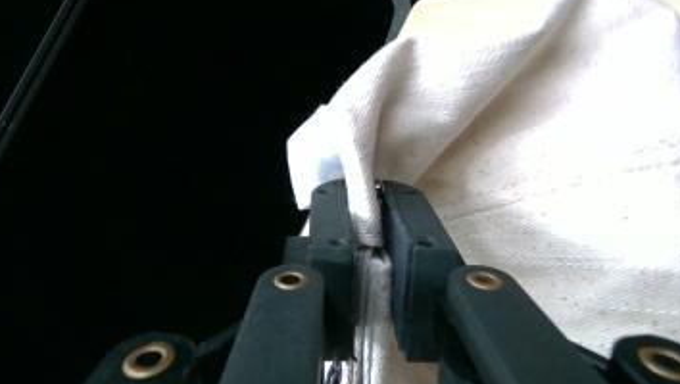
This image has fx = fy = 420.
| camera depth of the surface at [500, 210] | 168 millimeters. |
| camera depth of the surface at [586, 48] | 148 millimeters. |
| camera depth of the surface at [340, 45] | 1360 millimeters. |
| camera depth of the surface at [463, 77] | 115 millimeters. |
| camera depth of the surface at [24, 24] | 861 millimeters. |
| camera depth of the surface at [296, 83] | 1278 millimeters. |
